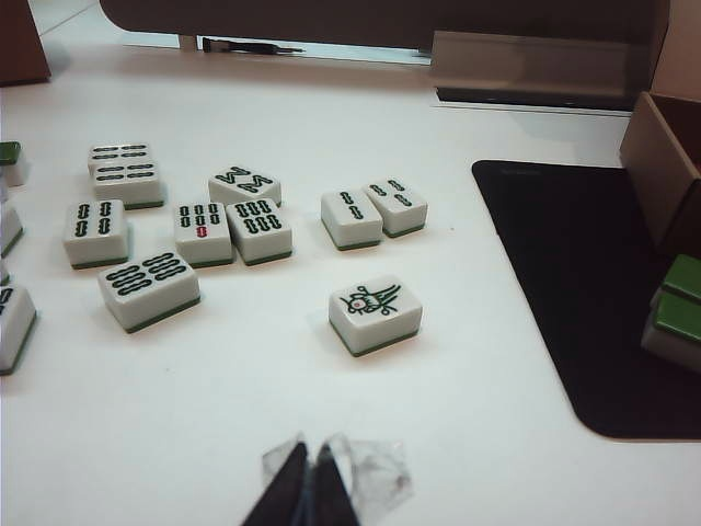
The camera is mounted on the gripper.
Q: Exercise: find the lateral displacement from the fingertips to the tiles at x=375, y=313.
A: 1.6 cm to the right
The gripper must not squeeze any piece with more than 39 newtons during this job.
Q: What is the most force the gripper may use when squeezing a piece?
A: The gripper may use at most 39 newtons.
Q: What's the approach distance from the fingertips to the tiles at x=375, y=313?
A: 15.4 cm
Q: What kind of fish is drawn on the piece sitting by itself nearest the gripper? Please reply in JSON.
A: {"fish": null, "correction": "The drawing on that piece is a bird, not a fish."}
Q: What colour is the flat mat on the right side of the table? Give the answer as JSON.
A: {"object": "flat mat", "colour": "black"}
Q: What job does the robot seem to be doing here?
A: It seems to be sorting or grouping mahjong tiles on a table.
